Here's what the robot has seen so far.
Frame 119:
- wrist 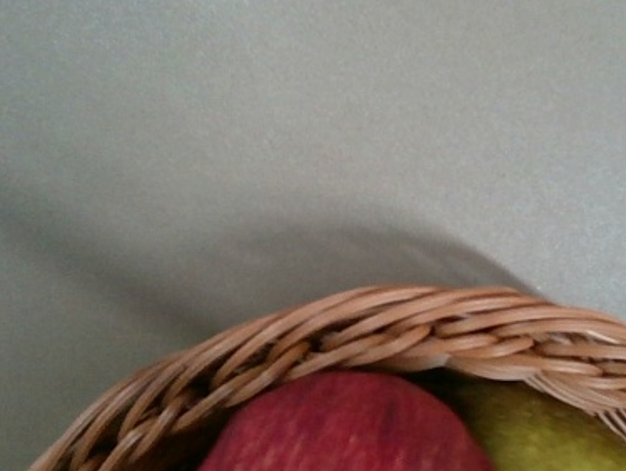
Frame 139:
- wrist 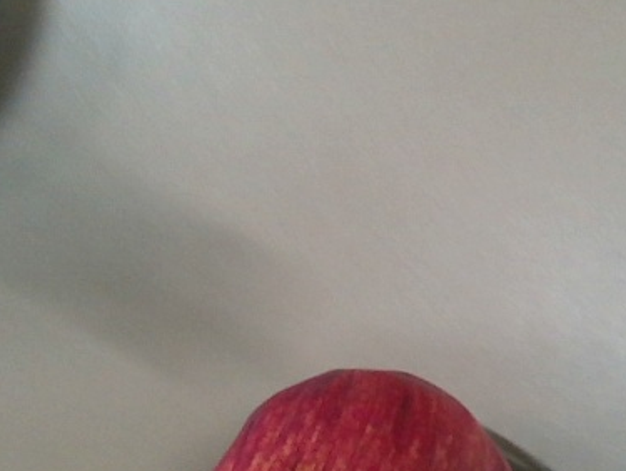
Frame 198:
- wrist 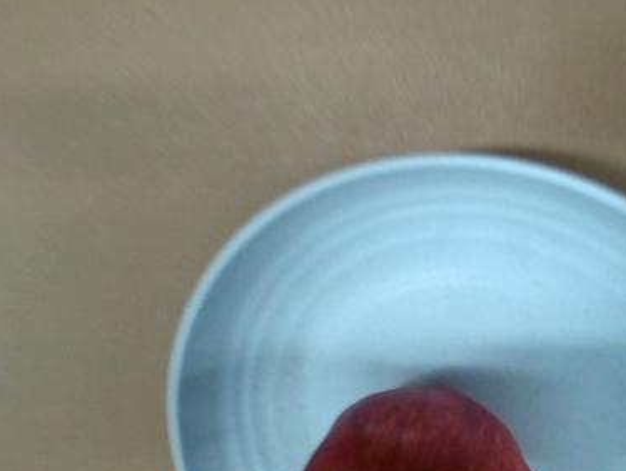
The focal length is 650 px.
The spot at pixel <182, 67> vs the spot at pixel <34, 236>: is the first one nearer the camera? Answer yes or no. yes
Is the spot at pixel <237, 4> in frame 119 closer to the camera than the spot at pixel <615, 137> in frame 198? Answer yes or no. no
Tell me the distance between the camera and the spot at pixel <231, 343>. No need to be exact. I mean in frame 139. 322 mm
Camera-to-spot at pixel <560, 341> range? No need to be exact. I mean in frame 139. 313 mm
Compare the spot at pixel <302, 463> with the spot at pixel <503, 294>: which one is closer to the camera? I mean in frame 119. the spot at pixel <302, 463>
